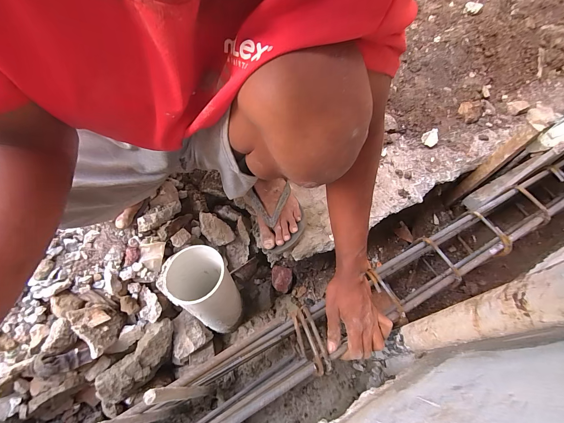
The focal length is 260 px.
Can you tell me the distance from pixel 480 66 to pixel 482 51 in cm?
4.5

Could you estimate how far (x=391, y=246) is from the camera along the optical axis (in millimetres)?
823

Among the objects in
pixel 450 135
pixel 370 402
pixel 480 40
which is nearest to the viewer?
pixel 370 402

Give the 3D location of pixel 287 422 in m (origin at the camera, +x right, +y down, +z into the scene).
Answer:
(0.013, 0.494, 0.618)

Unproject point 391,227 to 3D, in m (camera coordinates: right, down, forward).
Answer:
(0.350, 0.051, 0.841)

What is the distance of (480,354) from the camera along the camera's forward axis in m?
0.331

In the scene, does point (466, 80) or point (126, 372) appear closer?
point (126, 372)

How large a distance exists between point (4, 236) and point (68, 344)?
0.485 m

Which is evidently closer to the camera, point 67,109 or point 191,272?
point 67,109

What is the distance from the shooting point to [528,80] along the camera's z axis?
2.947 ft

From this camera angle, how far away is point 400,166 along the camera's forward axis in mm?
713

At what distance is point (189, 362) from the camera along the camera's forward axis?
0.682 m

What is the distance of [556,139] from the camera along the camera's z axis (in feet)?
2.037

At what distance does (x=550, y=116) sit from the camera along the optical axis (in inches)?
32.05

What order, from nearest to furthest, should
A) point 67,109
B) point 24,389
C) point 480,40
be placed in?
point 67,109 → point 24,389 → point 480,40

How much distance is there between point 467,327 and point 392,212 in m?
0.360

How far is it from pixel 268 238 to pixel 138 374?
42.4cm

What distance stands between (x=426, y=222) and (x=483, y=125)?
12.99 inches

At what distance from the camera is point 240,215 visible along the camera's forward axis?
759 millimetres

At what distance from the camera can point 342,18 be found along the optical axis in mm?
185

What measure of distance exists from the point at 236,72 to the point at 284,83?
4.9cm

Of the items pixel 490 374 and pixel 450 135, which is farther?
pixel 450 135

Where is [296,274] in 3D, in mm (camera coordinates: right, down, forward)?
(40, 180, 753)
